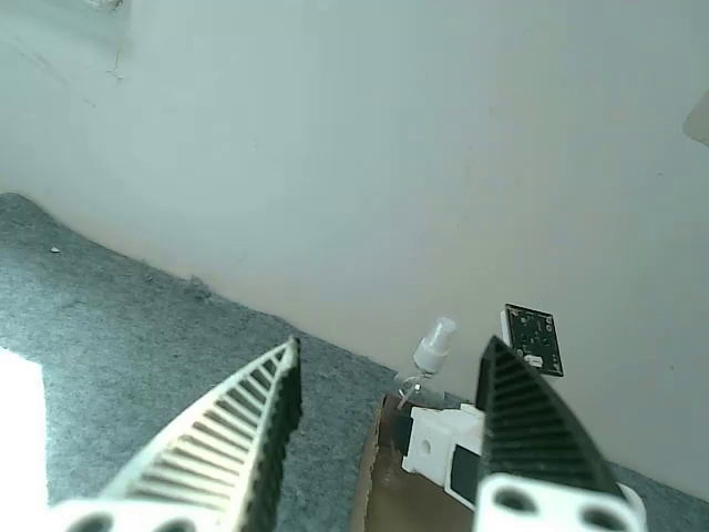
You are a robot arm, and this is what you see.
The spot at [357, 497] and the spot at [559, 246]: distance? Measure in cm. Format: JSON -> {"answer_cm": 31}
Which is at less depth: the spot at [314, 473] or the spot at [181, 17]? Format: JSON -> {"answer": "spot at [314, 473]"}
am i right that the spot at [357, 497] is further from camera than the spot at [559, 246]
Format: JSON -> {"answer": false}
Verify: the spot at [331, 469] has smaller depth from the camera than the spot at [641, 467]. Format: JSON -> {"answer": true}
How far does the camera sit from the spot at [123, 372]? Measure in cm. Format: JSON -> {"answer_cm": 42}
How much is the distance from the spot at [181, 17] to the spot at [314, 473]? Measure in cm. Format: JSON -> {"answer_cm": 44}
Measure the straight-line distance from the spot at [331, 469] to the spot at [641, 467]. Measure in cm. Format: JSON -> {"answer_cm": 39}
